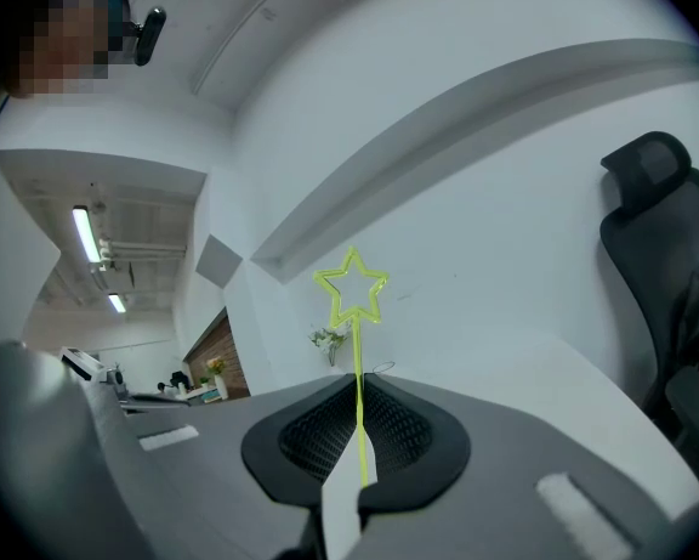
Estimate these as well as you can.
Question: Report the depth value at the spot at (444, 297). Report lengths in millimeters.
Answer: Roughly 497 millimeters

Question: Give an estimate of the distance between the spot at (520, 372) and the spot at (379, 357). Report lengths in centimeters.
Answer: Roughly 45.5 centimeters

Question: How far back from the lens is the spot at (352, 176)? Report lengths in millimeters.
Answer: Roughly 572 millimeters

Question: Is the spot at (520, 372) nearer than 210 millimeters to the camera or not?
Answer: No

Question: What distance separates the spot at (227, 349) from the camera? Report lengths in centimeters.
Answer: Roughly 155.6 centimeters

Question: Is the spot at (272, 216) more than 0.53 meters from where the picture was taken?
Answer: Yes

